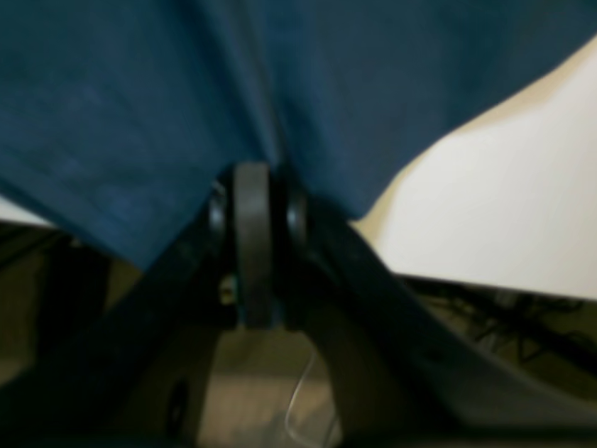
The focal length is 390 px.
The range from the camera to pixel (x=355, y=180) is 11.1 cm.
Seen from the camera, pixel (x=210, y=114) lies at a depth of 10.4 cm.
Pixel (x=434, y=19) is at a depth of 12.3 cm.
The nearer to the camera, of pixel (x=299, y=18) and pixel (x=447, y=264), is pixel (x=299, y=18).
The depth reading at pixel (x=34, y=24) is 9.6 cm.
